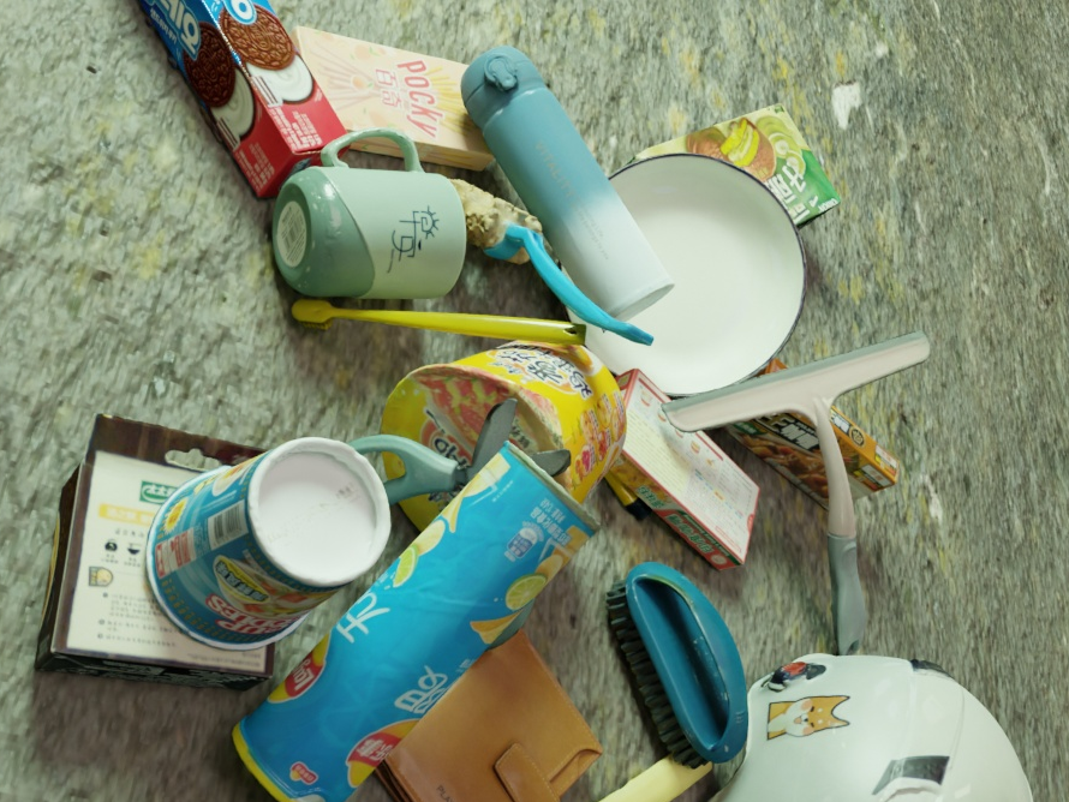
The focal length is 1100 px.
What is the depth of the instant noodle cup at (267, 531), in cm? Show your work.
Edges: (165, 614), (365, 456)
Actual size across the line of sight ≈ 12.5 cm
Apparent size = √((365 - 165)² + (614 - 456)²) = 255 px
Depth = focal length × actual size / apparent size = 1100 × 12.5 / 255 = 53.9 cm
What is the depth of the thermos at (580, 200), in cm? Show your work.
Edges: (478, 56), (640, 312)
Actual size across the line of sight ≈ 22.5 cm
Apparent size = √((640 - 478)² + (312 - 56)²) = 303 px
Depth = focal length × actual size / apparent size = 1100 × 22.5 / 303 = 81.7 cm
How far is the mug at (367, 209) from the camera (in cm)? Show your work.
Edges: (272, 213), (464, 213)
Actual size across the line of sight ≈ 12.6 cm
Apparent size = 464 - 272 = 192 px
Depth = focal length × actual size / apparent size = 1100 × 12.6 / 192 = 72.2 cm
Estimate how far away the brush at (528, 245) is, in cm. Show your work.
Edges: (463, 206), (651, 337)
Actual size across the line of sight ≈ 15.4 cm
Apparent size = √((651 - 463)² + (337 - 206)²) = 229 px
Depth = focal length × actual size / apparent size = 1100 × 15.4 / 229 = 74.0 cm
